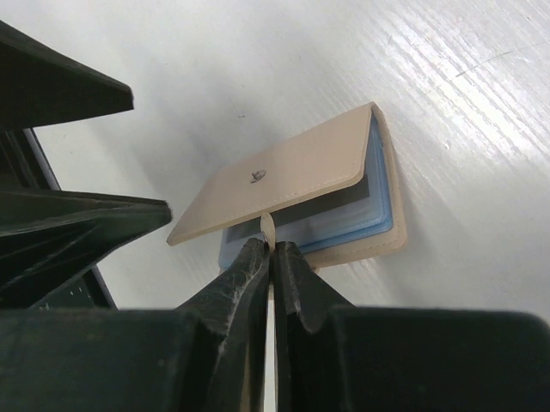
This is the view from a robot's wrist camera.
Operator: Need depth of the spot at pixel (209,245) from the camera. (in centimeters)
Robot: Somewhere near 25.7 cm.
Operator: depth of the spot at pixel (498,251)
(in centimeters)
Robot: 16.9 cm or so.
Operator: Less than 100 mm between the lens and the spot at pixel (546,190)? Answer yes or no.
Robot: no
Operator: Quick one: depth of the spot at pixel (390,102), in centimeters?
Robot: 18.9 cm.
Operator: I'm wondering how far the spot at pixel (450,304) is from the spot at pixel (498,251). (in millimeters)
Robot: 34 mm
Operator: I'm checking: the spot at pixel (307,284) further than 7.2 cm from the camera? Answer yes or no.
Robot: yes
